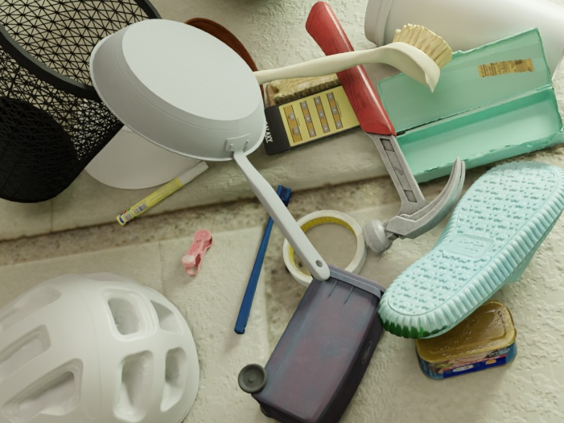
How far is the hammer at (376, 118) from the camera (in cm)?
84.4
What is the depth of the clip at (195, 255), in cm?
87.4
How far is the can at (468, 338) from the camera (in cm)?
73.2
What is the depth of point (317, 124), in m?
0.899
